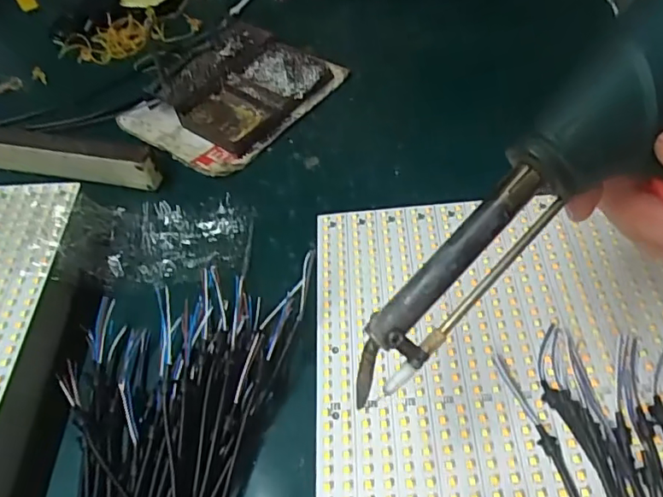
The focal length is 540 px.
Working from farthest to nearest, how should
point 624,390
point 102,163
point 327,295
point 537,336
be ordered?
point 102,163, point 327,295, point 537,336, point 624,390

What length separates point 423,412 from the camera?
257 millimetres

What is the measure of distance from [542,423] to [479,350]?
0.143 feet

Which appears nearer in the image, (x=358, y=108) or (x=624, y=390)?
(x=624, y=390)

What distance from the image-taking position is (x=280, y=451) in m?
0.257

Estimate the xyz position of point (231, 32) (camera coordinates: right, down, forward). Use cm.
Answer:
(-8.0, -17.3, 43.6)

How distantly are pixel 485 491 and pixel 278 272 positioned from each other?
16.1 centimetres

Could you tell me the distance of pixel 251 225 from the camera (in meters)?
0.349

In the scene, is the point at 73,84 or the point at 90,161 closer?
the point at 90,161

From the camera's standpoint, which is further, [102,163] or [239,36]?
[239,36]

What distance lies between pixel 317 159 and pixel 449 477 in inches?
8.91

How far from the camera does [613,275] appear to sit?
0.292 metres

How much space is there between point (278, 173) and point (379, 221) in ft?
0.291

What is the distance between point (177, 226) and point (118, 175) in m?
0.062

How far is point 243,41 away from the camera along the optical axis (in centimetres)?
43.4

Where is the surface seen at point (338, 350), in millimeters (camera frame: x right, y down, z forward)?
(4, 53, 281)

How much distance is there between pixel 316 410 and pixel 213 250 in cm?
12.3

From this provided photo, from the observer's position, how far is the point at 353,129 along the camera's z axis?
15.71 inches

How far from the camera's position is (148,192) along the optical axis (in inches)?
14.70

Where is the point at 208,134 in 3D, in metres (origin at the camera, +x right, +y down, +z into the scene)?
(-0.090, -0.083, 0.398)

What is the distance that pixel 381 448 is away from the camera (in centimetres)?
24.9

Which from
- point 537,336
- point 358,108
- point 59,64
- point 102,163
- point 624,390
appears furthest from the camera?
point 59,64

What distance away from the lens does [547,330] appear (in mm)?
275
